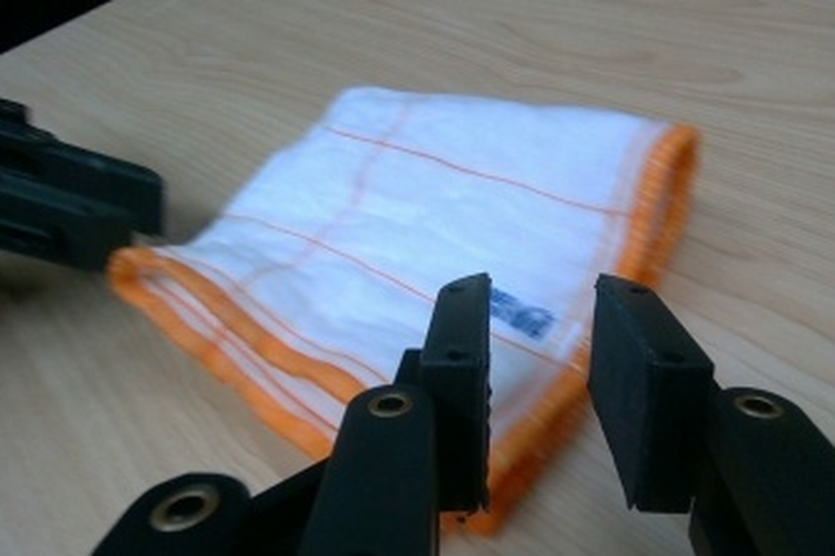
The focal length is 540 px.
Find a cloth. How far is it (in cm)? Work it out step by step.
Location: (433, 189)
Opposite edges: (290, 439), (479, 100)
Size in the image = sqrt((479 - 290)^2 + (439 - 100)^2) = 388 px
Physical size: about 12.2 cm
Distance = focal length * physical size / size in the image = 540 * 12.2 / 388 = 17.0 cm
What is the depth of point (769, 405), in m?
0.069
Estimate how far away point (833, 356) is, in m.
0.144
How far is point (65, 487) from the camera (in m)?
0.163
